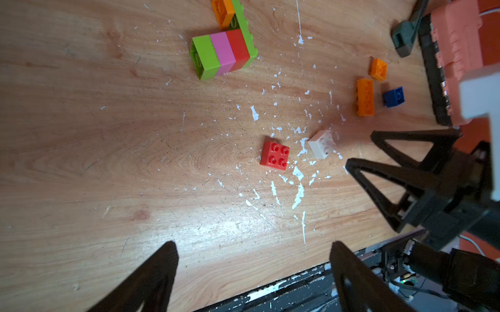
Operator: If the gripper moves 400 millimetres in the direction it points, is it still short of the orange brick at column 365, row 83, or not?
a: Yes
b: No
Robot: b
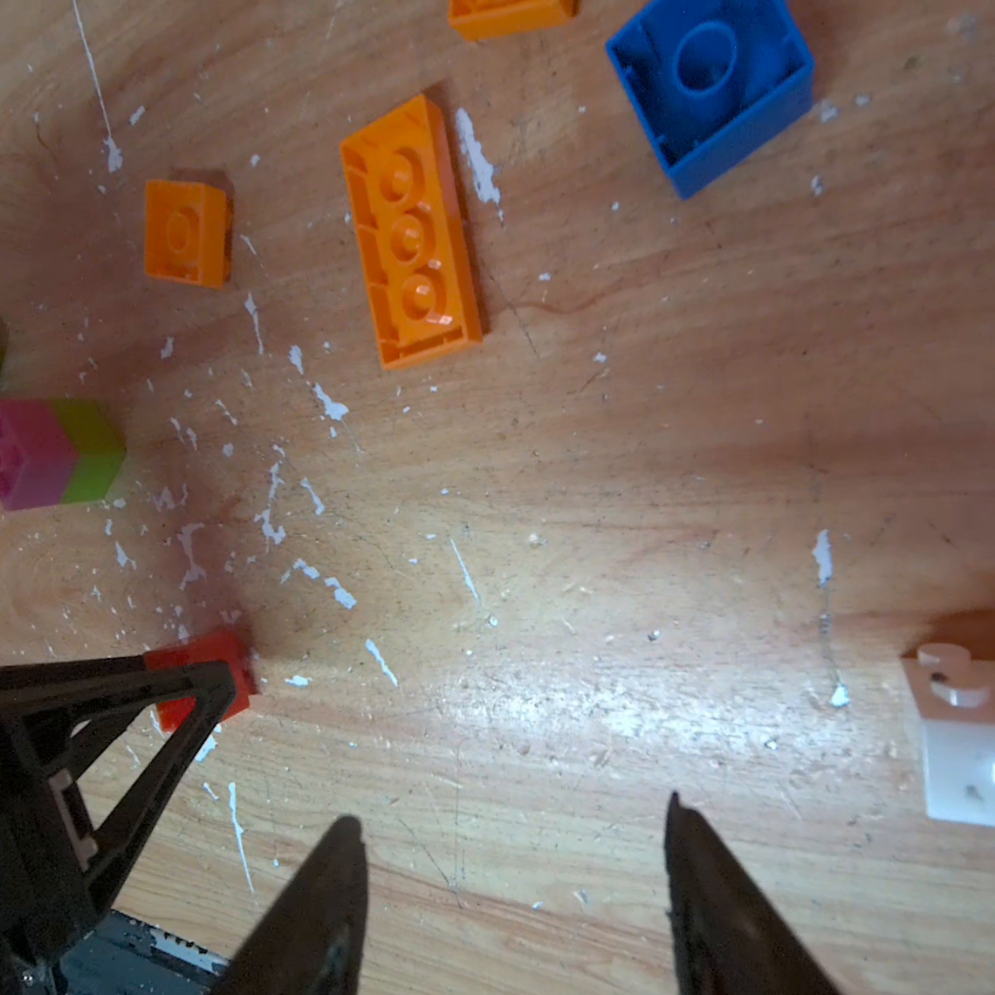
Operator: If the gripper moves 48 millimetres in the direction it points, is it still short of the blue brick at column 711, row 59, or not?
a: No
b: Yes
Robot: b
